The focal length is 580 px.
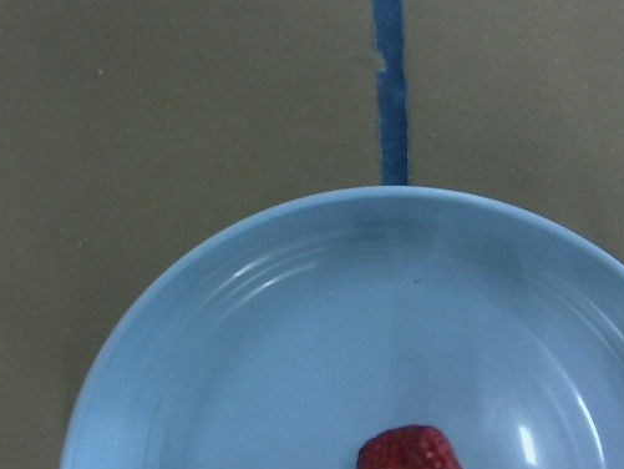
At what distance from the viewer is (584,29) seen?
0.18m

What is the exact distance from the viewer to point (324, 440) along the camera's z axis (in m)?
0.19

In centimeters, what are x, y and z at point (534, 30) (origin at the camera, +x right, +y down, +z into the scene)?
(7.1, -6.5, 18.0)

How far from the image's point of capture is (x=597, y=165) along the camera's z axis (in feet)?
0.59

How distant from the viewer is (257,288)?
0.596 ft

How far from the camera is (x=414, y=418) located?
0.19 m

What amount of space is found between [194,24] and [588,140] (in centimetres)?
13.3

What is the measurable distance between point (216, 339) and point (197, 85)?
8.4 centimetres

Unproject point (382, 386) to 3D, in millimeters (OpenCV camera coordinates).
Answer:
(23, 48, 186)

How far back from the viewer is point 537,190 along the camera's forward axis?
7.17 inches

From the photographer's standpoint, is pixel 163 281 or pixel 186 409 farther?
pixel 186 409

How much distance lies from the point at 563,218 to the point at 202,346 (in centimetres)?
12.1

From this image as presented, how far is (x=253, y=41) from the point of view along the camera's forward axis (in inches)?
7.44

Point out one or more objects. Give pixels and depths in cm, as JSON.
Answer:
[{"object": "plate", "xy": [232, 331], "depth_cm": 18.5}]

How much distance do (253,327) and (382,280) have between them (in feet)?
0.14

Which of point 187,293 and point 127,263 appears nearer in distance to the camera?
point 187,293

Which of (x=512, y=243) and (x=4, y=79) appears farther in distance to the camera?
(x=4, y=79)

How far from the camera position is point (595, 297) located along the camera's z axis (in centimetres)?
16.5
